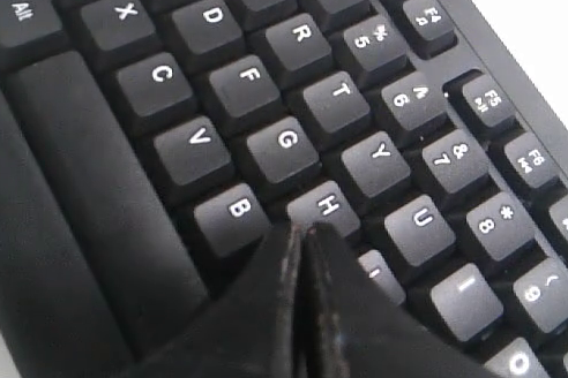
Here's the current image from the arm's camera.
What left-right and up-down translation of the end effector aligns it with the keyboard near column 214, row 20, leaving depth alone? Answer in a sentence.
You point straight at the keyboard near column 214, row 20 after moving 1 in to the left and 2 in up.
